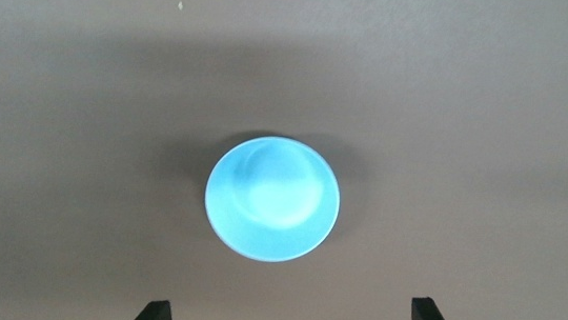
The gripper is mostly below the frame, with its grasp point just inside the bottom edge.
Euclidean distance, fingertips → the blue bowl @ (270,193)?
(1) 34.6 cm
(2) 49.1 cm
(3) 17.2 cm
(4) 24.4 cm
4
